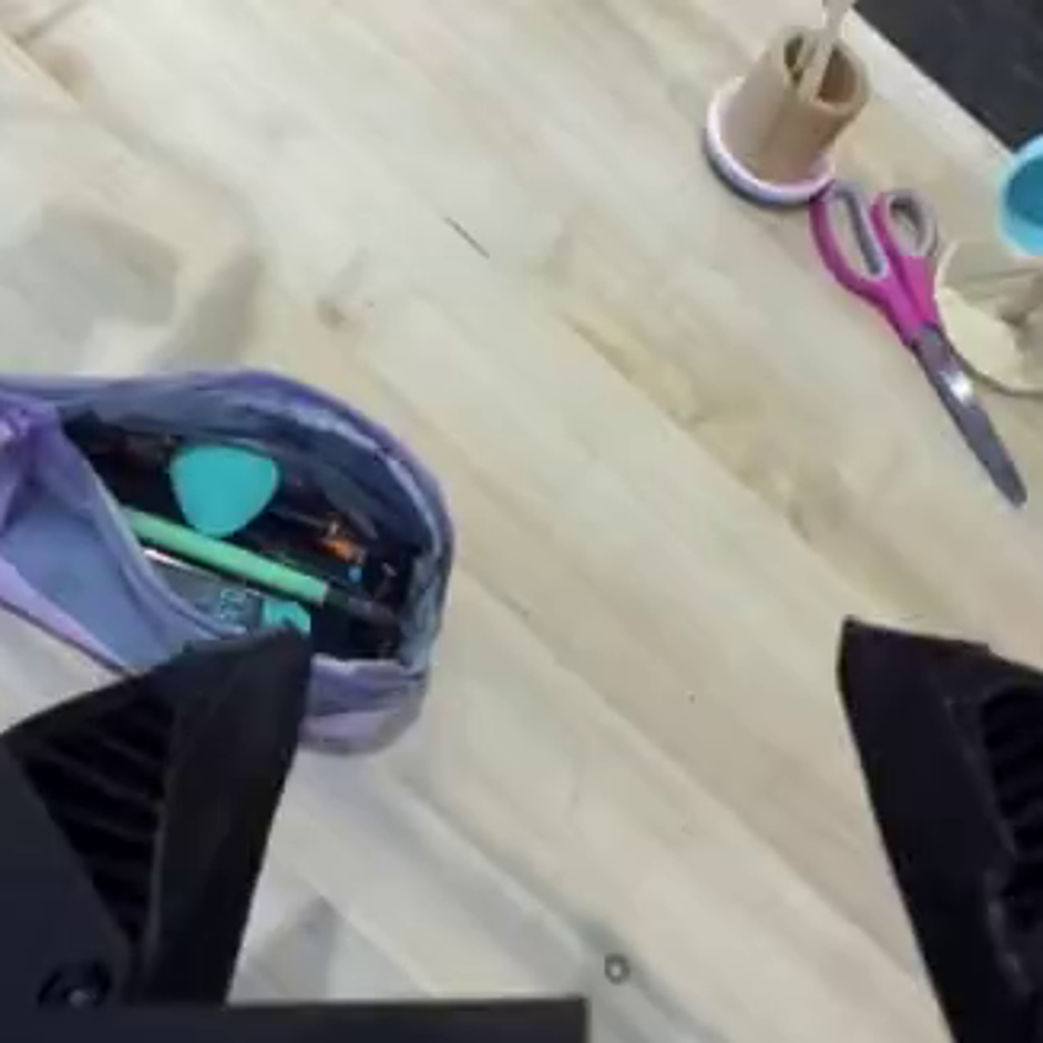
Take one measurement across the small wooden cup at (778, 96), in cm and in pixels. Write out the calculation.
True size ≈ 5.5 cm
Edge pixels: (747, 76), (835, 134)
Size in pixels = sqrt((835 - 747)^2 + (134 - 76)^2) = 105 px
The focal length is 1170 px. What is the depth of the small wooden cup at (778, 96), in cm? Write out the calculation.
Distance from the camera = focal length * true size / size in pixels = 1170 * 5.5 / 105 = 61.3 cm
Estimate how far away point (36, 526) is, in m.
0.436
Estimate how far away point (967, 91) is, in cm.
200.0
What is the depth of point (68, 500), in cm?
41.9
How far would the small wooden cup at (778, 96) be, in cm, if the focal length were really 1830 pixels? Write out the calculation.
Distance from the camera = focal length * true size / size in pixels = 1830 * 5.5 / 105 = 95.9 cm
